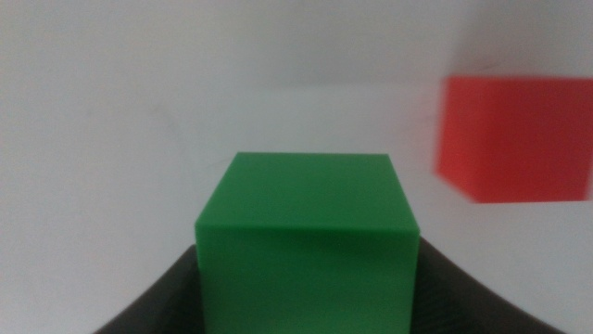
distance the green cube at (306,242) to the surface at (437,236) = 14 centimeters
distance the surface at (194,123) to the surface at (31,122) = 8 centimeters
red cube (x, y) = (514,137)
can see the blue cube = No
